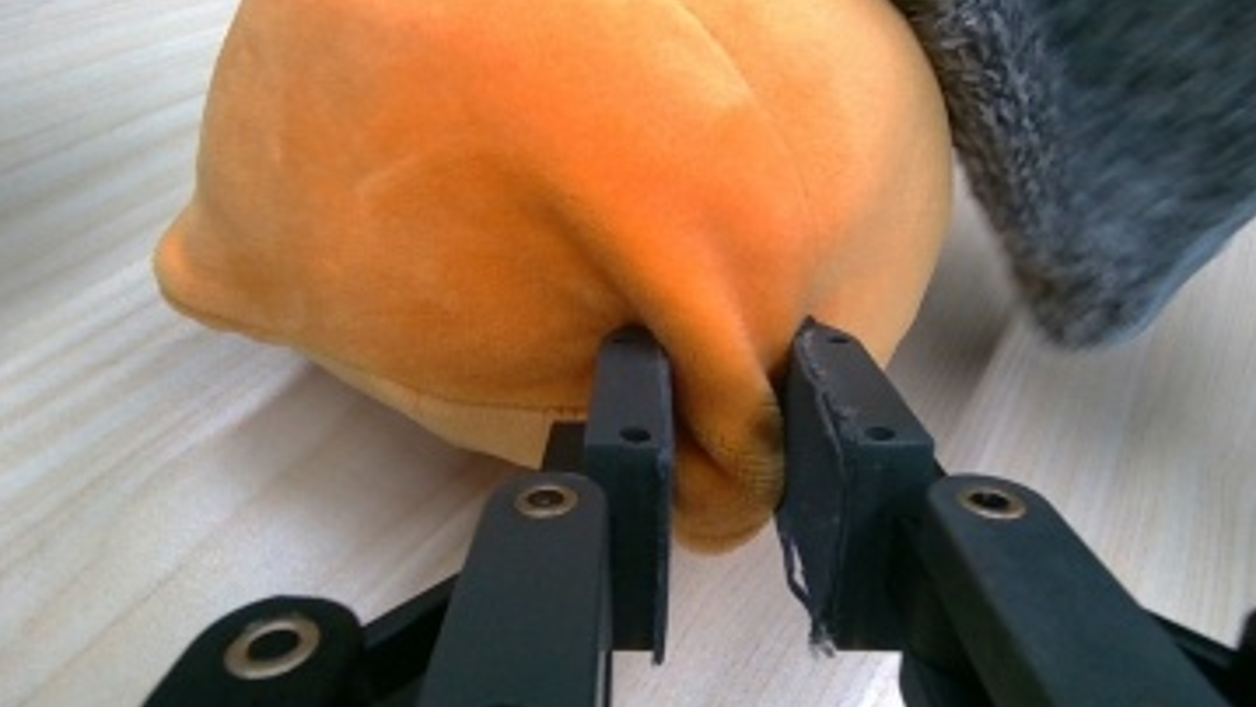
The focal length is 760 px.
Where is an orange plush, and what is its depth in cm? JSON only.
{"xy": [568, 131], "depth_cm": 8.2}
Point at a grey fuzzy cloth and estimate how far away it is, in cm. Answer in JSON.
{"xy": [1170, 64], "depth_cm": 14.0}
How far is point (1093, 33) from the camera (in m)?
0.142
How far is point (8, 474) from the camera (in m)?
0.137
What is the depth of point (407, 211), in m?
0.091
